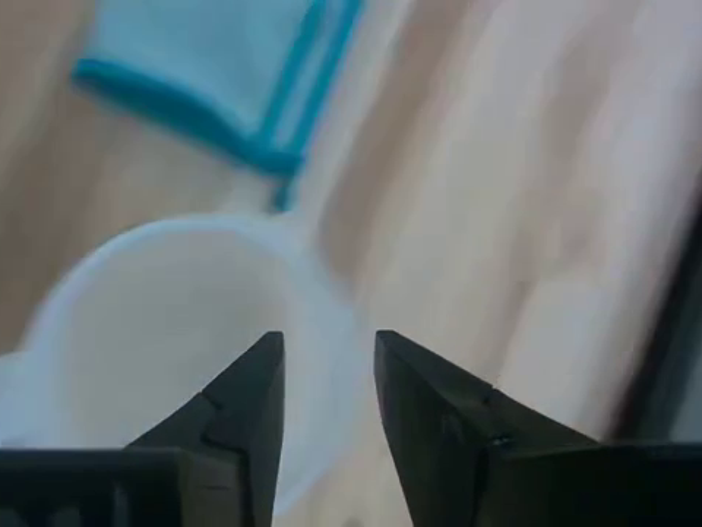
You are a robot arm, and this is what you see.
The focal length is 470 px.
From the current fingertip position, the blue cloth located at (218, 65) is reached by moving four centimetres to the left, six centimetres up and ten centimetres forward.
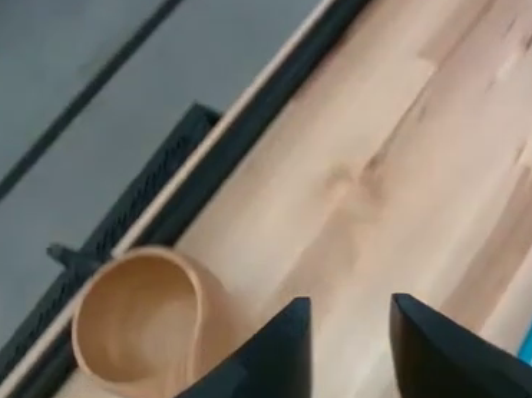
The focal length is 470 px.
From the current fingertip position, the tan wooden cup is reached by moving twelve centimetres to the left, twelve centimetres down and twenty centimetres forward.
